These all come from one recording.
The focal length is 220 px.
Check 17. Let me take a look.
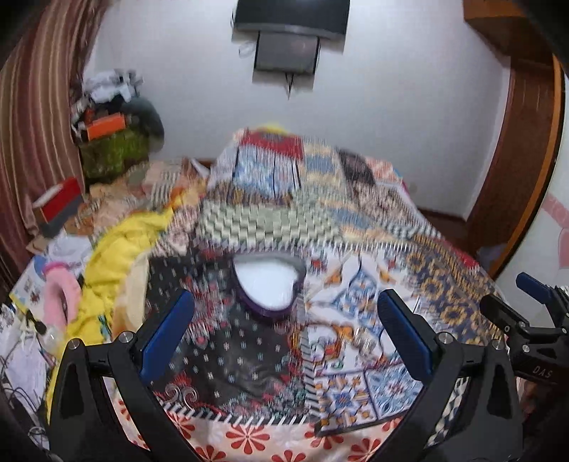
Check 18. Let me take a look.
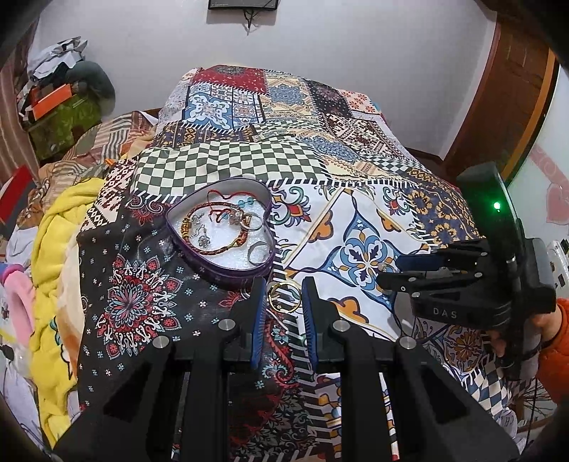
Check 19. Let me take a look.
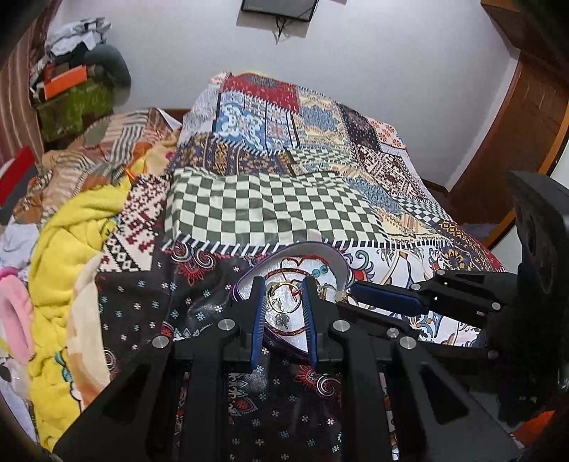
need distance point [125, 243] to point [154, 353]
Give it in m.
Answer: 0.170
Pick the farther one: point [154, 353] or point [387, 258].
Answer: point [387, 258]
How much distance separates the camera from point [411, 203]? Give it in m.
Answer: 0.437
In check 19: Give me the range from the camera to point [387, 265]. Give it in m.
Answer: 0.220
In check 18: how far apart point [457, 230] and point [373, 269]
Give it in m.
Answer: 0.145
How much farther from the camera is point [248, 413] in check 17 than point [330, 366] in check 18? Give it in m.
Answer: 0.084
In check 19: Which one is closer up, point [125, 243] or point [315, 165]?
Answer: point [125, 243]
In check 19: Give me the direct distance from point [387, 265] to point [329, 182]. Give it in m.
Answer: 0.166
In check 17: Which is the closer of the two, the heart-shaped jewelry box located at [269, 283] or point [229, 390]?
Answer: point [229, 390]
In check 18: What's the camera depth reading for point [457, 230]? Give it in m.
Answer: 0.229
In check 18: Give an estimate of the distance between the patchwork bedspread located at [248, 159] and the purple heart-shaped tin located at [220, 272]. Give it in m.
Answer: 0.158
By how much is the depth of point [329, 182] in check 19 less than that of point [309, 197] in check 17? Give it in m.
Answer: 0.258
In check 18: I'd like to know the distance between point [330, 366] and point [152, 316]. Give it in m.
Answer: 0.145
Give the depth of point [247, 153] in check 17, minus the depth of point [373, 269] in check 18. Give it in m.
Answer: 0.475
